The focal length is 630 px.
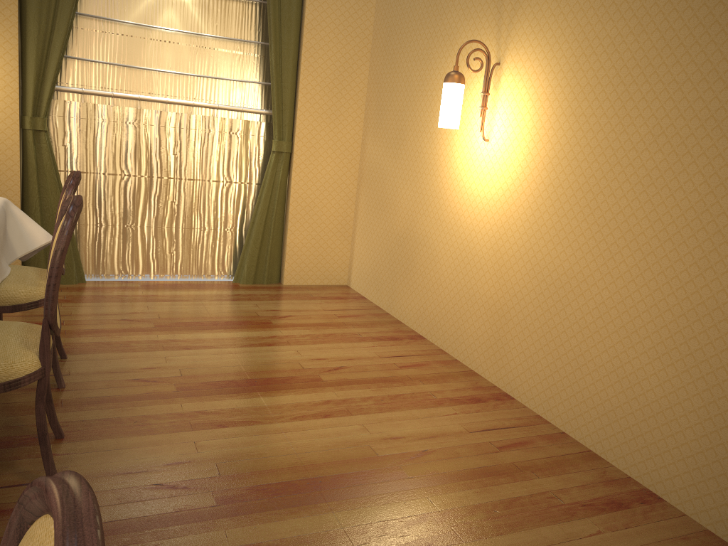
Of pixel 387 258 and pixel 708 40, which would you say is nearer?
pixel 708 40

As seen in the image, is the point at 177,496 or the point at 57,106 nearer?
the point at 177,496

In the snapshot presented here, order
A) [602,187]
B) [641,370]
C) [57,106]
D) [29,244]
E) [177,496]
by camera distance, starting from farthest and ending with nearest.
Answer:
[57,106]
[29,244]
[602,187]
[641,370]
[177,496]

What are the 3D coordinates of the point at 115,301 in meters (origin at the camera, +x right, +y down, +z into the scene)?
(-1.64, 0.19, 4.15)

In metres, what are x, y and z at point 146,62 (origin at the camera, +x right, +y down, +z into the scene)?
(-1.55, -1.49, 4.48)

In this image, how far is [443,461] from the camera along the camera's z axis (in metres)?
2.54

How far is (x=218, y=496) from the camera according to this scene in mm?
2140

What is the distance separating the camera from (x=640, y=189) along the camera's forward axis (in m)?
2.54

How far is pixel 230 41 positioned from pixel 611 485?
389 centimetres

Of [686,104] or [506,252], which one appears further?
[506,252]

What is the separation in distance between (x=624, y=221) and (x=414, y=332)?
72.7 inches

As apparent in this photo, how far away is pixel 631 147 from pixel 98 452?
2.40 m

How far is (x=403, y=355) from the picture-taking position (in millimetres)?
3719

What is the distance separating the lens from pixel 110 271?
184 inches

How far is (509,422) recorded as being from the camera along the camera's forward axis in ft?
9.73

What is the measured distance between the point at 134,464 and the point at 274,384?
0.92 metres

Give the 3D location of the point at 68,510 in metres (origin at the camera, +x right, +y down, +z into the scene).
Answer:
(-0.22, 0.18, 0.48)

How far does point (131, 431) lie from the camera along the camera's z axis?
2.51 m

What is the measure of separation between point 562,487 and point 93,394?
2.02 m

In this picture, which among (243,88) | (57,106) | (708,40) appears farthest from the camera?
(243,88)

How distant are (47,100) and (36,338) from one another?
8.64 ft

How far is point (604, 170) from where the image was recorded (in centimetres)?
272

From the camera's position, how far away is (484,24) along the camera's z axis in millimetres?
3525
